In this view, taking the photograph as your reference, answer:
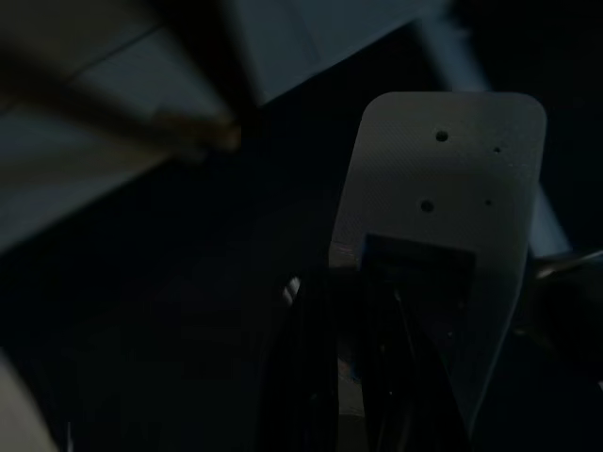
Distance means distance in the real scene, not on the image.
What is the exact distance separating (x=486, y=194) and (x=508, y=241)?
0.046 feet

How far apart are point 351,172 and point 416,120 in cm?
2.5

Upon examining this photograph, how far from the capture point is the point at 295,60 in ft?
2.000

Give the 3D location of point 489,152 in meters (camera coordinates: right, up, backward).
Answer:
(0.051, 0.020, -0.106)

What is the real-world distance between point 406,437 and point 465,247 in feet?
0.178

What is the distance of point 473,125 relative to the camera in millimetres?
109

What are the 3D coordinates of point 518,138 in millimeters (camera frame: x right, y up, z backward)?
(58, 23, -105)

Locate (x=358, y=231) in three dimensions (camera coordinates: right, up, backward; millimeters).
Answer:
(14, -2, -109)

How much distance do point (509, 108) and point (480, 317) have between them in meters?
0.059

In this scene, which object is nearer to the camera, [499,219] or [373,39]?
[499,219]

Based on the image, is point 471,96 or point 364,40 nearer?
point 471,96

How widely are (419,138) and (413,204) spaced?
0.020 meters

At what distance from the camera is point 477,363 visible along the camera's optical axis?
0.099 metres

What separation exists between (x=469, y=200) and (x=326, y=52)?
22.64 inches

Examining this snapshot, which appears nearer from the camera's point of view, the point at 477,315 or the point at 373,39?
the point at 477,315

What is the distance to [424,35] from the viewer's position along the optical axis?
24.49 inches

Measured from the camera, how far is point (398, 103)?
0.386ft

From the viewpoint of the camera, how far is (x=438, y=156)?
11.0 cm

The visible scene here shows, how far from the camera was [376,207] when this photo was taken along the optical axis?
0.362ft

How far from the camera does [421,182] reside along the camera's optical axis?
109mm

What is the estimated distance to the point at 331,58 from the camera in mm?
614
